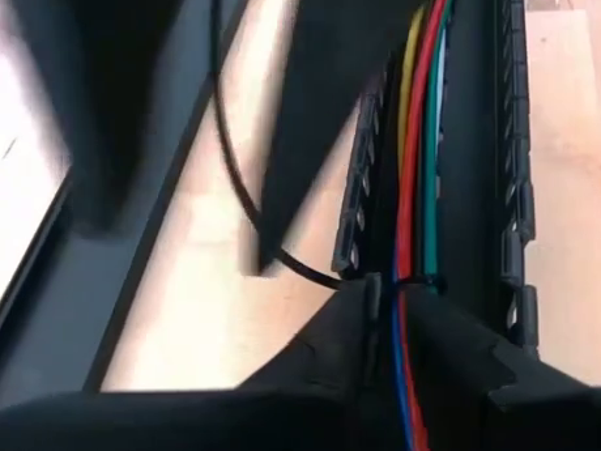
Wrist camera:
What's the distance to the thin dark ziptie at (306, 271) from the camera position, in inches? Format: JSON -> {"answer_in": 5.3}
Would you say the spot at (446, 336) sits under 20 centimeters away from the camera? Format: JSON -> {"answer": true}
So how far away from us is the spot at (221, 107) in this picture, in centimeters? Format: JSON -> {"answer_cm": 17.6}
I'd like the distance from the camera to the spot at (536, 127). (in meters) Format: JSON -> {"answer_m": 0.136}
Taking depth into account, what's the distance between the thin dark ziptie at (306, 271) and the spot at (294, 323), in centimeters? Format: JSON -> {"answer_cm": 1.7}
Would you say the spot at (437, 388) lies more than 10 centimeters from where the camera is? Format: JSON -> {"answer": false}
